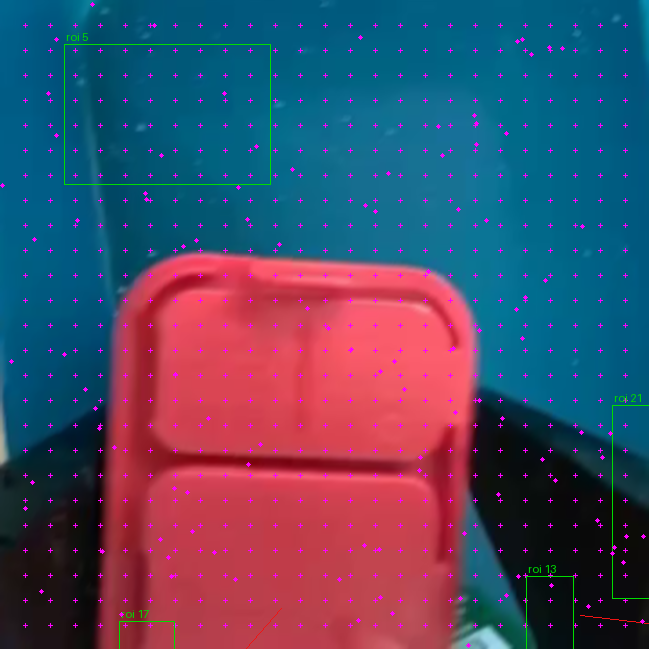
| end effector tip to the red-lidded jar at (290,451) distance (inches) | 1.4 |
